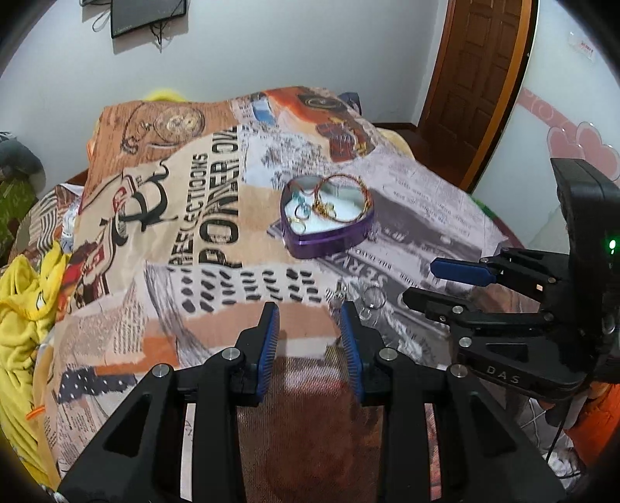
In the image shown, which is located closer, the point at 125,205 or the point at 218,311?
the point at 218,311

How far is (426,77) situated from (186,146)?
218.3cm

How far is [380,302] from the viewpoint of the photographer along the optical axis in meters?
0.200

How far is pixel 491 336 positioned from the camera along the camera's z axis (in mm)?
100

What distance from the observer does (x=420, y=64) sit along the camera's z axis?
141.2 centimetres

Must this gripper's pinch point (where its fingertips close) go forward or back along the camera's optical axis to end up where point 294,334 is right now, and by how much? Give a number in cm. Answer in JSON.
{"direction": "forward", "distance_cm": 2.6}

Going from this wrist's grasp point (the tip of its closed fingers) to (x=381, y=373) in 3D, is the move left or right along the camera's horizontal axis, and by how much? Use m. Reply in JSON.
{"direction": "right", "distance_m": 0.024}

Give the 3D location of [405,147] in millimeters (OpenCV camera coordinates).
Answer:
(243, -260, 539)

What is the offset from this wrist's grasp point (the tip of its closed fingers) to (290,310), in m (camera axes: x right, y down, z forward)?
(-0.016, 0.013, 0.049)

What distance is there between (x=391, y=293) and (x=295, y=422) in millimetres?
139

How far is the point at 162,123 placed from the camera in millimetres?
426

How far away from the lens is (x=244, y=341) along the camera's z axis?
0.285 feet

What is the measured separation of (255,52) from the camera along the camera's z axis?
967 millimetres

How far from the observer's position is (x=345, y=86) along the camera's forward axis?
1.396 metres

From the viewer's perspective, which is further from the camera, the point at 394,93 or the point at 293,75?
the point at 394,93

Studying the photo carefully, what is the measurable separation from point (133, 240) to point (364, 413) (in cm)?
25.8

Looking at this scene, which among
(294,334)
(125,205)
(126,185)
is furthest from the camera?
(126,185)

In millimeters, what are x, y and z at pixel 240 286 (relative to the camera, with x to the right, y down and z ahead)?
(-58, 31, 192)

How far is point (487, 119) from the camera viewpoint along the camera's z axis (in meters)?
1.212

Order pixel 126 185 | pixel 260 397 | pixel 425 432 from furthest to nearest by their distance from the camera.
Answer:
1. pixel 126 185
2. pixel 260 397
3. pixel 425 432

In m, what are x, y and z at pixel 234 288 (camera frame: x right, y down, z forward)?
(-0.063, 0.032, 0.188)

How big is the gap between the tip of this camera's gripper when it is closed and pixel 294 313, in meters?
0.051

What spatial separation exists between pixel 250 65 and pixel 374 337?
4.835ft

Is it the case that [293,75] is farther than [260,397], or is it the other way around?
[293,75]

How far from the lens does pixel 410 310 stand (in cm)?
19.4

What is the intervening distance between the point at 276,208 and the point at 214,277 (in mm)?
119

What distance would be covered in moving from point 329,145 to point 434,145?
1947 millimetres
